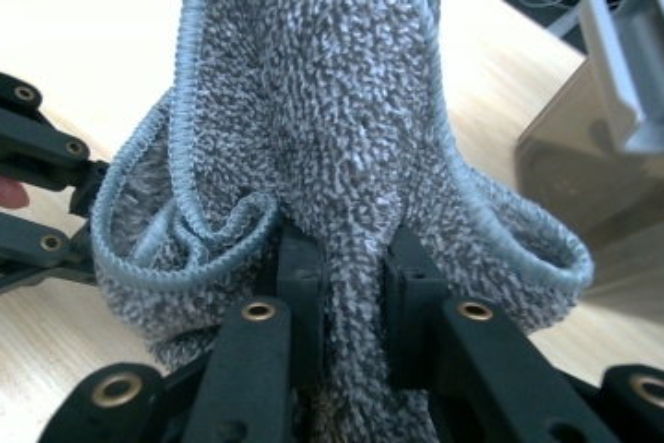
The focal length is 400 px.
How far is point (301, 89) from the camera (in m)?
0.085
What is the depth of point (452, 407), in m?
0.066
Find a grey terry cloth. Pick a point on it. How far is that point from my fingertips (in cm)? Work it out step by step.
Where the fingertips would meet: pixel (339, 244), depth ≈ 11.2 cm
Grey terry cloth: pixel (296, 130), depth ≈ 8.7 cm
Forward = object depth - fingertip depth = 8.7 - 11.2 = -2.5 cm
Right of the fingertips ≈ -1.1 cm
Down from the fingertips ≈ -2.6 cm
Distance = √(forward² + right² + down²) = √((-2.5)² + (-1.1)² + (-2.6)²) = 3.8 cm
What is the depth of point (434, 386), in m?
0.072
